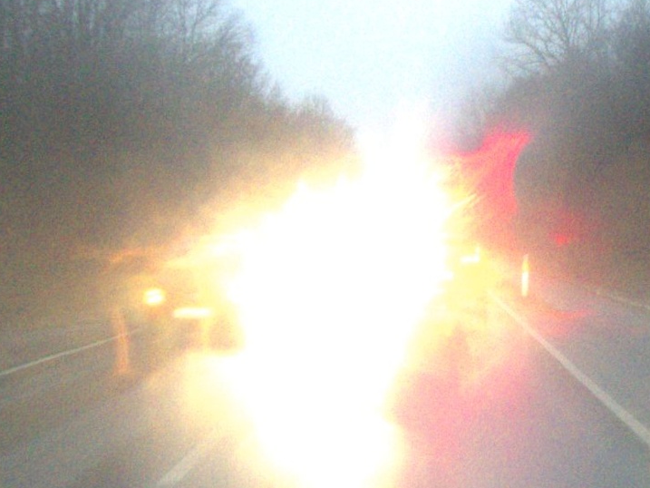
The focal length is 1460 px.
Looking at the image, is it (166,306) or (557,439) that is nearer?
(557,439)

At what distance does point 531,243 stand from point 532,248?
0.13 m

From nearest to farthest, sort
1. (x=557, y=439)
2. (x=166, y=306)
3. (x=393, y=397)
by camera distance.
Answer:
(x=557, y=439) < (x=166, y=306) < (x=393, y=397)

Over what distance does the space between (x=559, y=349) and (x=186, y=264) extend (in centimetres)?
590

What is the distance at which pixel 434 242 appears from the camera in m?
24.4

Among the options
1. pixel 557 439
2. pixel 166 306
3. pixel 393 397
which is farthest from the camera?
pixel 393 397

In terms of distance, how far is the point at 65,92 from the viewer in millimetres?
46681

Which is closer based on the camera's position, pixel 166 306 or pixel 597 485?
pixel 597 485

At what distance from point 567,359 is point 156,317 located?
6.64 metres

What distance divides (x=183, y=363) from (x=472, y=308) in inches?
198

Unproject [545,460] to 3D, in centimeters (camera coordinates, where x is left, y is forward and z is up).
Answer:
(-158, 1044, -148)

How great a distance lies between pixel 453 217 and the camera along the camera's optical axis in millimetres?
24260

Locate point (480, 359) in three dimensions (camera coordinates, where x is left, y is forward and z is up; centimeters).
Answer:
(-259, 2422, -184)

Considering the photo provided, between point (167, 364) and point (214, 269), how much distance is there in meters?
1.49

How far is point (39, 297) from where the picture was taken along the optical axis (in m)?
40.3

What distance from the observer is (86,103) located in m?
46.7

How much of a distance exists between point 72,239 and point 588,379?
95.4ft

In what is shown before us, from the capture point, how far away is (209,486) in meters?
9.57

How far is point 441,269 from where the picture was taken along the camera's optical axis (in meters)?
24.2

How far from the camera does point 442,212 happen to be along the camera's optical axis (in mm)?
24233

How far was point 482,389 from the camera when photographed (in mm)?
24128

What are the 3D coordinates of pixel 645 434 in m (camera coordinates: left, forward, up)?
(-2.58, 11.65, -1.47)

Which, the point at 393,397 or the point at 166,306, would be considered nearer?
the point at 166,306
